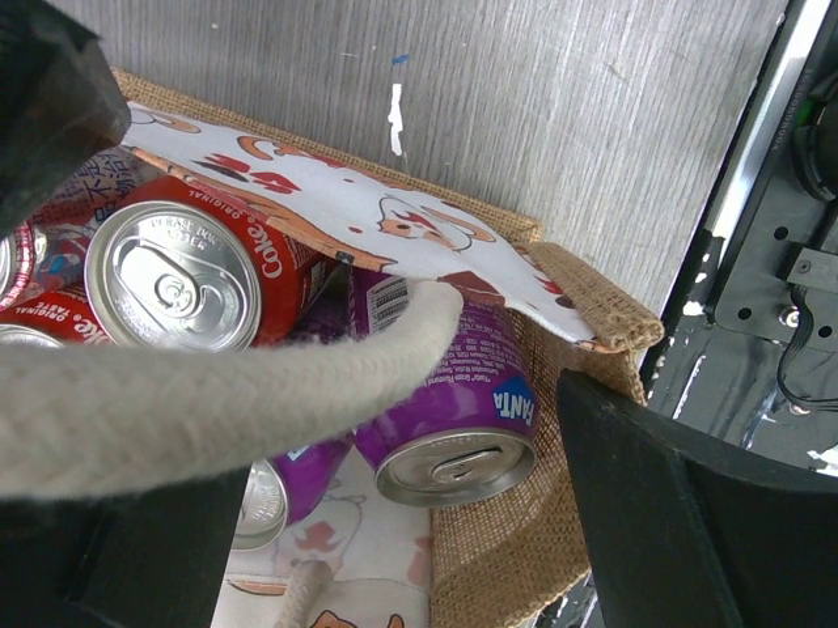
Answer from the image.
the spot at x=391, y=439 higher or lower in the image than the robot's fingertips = lower
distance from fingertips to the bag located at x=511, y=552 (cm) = 7.3
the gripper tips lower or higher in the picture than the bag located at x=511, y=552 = higher
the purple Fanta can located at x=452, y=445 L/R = right
